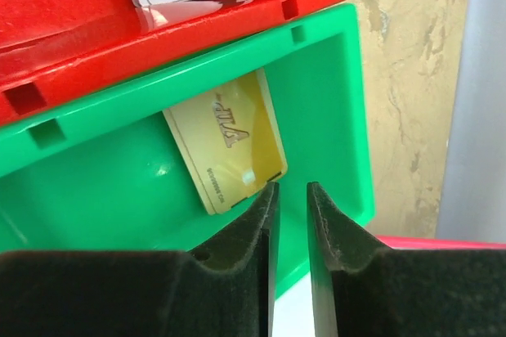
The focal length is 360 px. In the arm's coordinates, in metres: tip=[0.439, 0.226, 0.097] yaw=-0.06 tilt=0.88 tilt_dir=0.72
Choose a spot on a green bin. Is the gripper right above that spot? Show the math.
Green bin: pixel (72, 180)
Where the gripper would land: (212, 149)
Gap right in the image ≈ -0.068 m
Gap up in the image ≈ -0.004 m
Image right, in the arm's axes = (cos(yaw), sin(yaw)) = (cos(-0.06), sin(-0.06)) = (0.998, -0.060)
Image up, in the arm's axes = (-sin(yaw), cos(yaw)) = (0.060, 0.998)
Move = gap right × image right + gap up × image up = -0.068 × (0.998, -0.060) + (-0.004) × (0.060, 0.998) = (-0.068, 0.000) m
New position = tip + move = (0.439, 0.226) + (-0.068, 0.000) = (0.371, 0.226) m
Length of the move = √((-0.068)² + 0.000²) = 0.068 m
Lined up (within 0.02 m)? 0.068 ≥ 0.02, so no
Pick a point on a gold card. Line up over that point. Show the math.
Gold card: pixel (224, 127)
Where the gripper would land: (212, 149)
Gap right in the image ≈ 0.007 m
Gap up in the image ≈ 0.011 m
Image right, in the arm's axes = (cos(yaw), sin(yaw)) = (cos(-0.06), sin(-0.06)) = (0.998, -0.060)
Image up, in the arm's axes = (-sin(yaw), cos(yaw)) = (0.060, 0.998)
Move = gap right × image right + gap up × image up = 0.007 × (0.998, -0.060) + 0.011 × (0.060, 0.998) = (0.008, 0.011) m
New position = tip + move = (0.439, 0.226) + (0.008, 0.011) = (0.447, 0.237) m
Length of the move = √(0.008² + 0.011²) = 0.014 m
Lined up before the move (within 0.02 m)? 0.014 < 0.02, so yes
